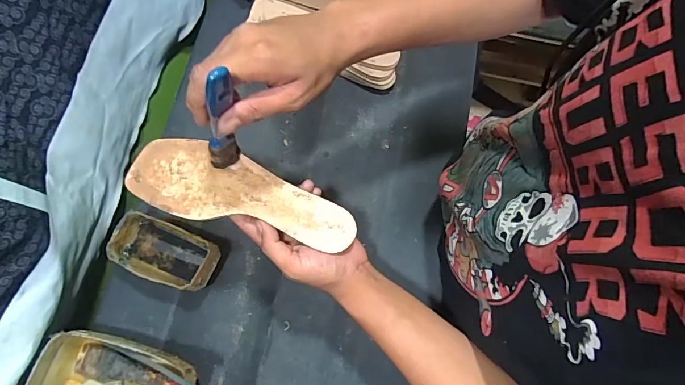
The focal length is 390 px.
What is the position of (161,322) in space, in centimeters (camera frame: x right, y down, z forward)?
(-25.1, 18.0, 54.1)

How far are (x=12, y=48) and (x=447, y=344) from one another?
682 millimetres

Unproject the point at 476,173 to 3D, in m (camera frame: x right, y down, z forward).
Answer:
(0.135, -0.019, 0.394)

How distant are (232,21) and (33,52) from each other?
0.299 meters

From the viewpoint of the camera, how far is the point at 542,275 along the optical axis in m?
0.270

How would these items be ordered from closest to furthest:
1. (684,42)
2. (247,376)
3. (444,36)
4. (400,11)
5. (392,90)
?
(684,42)
(400,11)
(444,36)
(247,376)
(392,90)

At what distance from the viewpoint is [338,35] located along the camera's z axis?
1.089 feet

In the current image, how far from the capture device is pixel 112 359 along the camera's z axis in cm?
49.4

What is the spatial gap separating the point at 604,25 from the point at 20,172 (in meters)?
0.723

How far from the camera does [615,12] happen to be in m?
0.256

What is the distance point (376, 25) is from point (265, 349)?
1.431 ft

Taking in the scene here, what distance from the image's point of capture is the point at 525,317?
0.291 metres

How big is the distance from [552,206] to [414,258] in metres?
0.315

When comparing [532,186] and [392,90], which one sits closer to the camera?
[532,186]

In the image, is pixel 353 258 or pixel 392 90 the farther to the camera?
pixel 392 90

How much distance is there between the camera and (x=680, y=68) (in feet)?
0.638

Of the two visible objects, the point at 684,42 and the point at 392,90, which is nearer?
the point at 684,42

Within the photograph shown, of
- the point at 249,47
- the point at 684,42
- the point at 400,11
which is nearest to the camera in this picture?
the point at 684,42

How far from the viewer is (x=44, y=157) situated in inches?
24.71

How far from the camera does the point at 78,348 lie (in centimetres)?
51.1

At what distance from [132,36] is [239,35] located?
2.117 ft

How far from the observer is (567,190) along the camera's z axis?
0.882 ft

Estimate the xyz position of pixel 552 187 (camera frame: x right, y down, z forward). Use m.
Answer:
(0.152, -0.004, 0.284)
